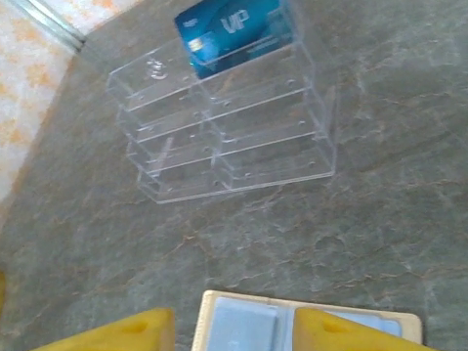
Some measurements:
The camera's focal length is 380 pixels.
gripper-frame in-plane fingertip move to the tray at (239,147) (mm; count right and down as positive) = [5, 45]
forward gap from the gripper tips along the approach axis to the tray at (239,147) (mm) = 244
